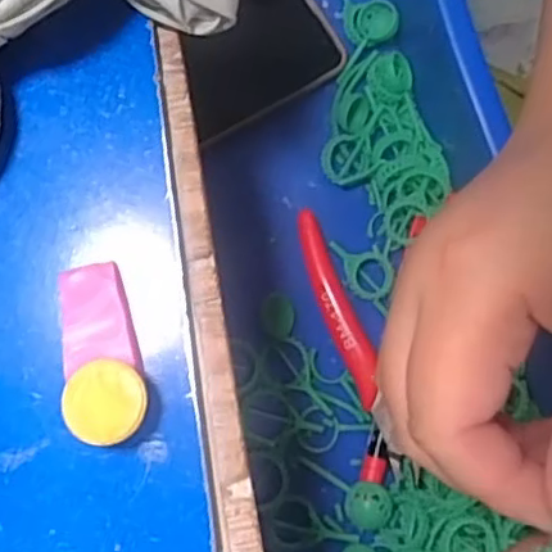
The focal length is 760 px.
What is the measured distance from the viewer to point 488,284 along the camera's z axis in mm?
166

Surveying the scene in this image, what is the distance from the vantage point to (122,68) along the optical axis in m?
0.21

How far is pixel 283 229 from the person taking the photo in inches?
14.15

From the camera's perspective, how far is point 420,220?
35.8 cm

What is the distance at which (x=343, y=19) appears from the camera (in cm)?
37.3

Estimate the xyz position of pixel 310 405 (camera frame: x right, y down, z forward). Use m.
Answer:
(0.015, 0.056, 0.345)

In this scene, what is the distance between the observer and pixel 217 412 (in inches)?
8.17

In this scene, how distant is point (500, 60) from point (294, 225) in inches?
6.56

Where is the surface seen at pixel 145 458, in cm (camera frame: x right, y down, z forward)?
(-3.4, 4.6, 20.2)

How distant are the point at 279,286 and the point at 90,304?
0.16m

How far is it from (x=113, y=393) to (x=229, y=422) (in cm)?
3.5

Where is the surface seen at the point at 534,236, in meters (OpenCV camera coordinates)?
(0.056, -0.009, 0.165)

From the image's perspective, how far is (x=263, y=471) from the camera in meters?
0.33

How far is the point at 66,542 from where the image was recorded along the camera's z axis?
0.652 ft

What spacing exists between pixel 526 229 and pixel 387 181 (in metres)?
0.20

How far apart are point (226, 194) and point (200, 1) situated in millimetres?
148

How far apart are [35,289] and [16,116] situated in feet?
0.17

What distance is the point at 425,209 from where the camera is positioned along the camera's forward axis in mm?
355
